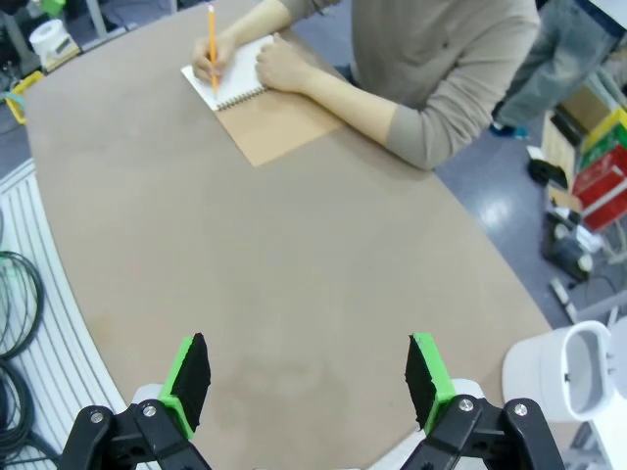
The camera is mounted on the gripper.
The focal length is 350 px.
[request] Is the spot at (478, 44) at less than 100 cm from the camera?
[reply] yes
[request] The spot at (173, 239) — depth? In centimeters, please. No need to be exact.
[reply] 48 cm
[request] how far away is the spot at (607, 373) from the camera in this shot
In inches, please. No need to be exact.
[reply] 14 in
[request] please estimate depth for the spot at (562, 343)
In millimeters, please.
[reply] 356 mm
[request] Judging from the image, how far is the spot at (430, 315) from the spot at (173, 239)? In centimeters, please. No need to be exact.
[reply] 39 cm
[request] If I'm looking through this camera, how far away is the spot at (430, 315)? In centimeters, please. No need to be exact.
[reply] 49 cm
